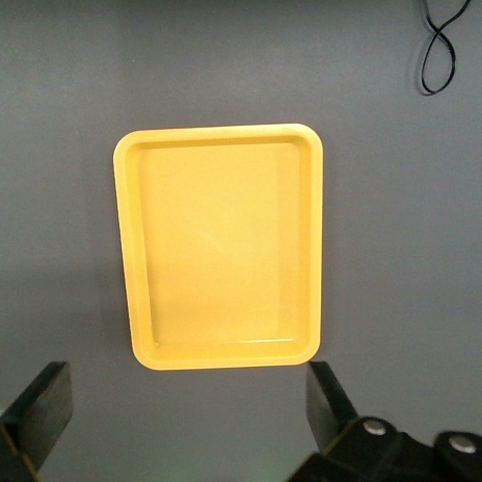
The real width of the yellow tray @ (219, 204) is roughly 10.3 inches.
